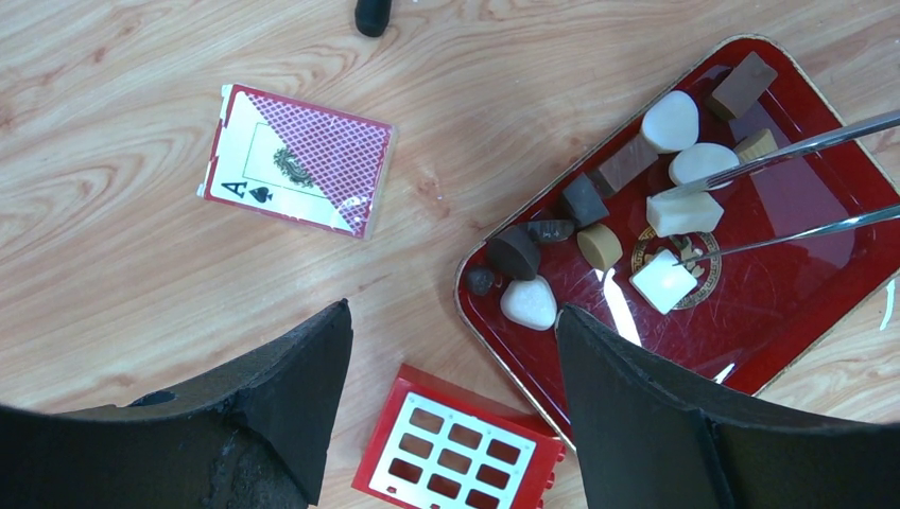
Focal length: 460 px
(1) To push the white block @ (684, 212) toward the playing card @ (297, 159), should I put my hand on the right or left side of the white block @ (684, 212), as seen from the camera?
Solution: right
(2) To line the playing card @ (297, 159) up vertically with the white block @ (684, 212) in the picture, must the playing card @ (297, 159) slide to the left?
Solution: no
